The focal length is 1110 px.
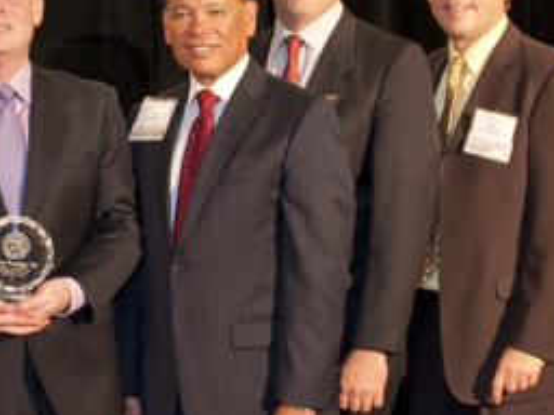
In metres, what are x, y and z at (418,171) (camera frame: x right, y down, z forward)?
(0.29, -0.08, 2.38)

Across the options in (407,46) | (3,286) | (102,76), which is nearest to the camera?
(3,286)

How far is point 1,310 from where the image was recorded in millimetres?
2128

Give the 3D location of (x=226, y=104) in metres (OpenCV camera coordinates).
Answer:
(-0.11, -0.21, 2.31)

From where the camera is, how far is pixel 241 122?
2.27m

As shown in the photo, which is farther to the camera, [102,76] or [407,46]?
[102,76]

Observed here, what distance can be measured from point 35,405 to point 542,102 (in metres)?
1.27

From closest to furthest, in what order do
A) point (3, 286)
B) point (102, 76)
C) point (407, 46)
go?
point (3, 286)
point (407, 46)
point (102, 76)

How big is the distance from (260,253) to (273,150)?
8.3 inches

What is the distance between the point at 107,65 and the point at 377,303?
1847 millimetres

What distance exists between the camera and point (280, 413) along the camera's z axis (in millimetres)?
2211

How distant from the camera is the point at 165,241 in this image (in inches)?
90.2

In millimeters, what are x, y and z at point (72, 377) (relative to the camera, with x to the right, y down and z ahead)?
(-412, 342, 2219)

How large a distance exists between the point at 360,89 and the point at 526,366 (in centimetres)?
69

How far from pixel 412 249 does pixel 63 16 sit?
75.3 inches

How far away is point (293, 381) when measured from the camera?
7.18 ft

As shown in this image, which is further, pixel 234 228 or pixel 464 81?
pixel 464 81

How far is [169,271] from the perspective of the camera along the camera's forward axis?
2.26 metres

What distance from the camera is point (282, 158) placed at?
2236 mm

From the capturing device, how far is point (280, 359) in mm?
2226

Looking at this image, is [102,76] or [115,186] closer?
[115,186]

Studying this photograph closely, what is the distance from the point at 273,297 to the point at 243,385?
0.61ft

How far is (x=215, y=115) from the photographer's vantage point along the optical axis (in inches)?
92.3
